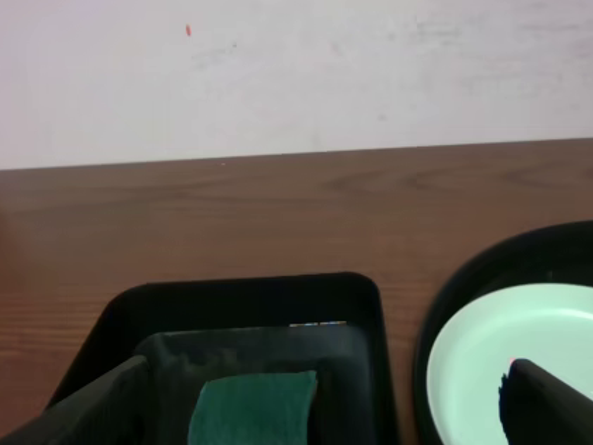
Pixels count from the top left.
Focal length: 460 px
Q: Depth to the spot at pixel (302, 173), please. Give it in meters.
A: ~0.568 m.
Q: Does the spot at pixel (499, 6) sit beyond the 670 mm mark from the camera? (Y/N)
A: N.
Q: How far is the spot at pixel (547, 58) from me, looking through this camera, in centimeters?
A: ~52.3 cm.
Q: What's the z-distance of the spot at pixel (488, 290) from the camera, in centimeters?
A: ~34.2 cm.
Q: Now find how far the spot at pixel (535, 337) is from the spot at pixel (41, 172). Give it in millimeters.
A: ~653 mm.
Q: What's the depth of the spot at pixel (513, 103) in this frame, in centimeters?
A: ~55.5 cm.
